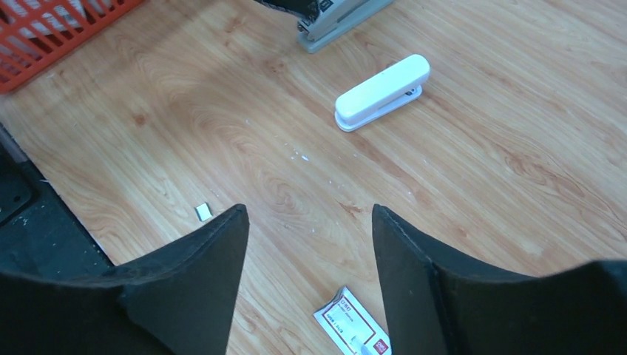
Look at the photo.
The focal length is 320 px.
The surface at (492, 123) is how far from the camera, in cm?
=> approx. 35.1 centimetres
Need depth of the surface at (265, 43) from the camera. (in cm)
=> approx. 39.7 centimetres
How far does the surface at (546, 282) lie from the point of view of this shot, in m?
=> approx. 0.042 metres
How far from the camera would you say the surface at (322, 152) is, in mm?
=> approx. 346 millimetres
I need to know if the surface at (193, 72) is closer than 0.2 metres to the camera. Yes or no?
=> no
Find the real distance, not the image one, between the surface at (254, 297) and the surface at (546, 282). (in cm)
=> approx. 28.8 centimetres
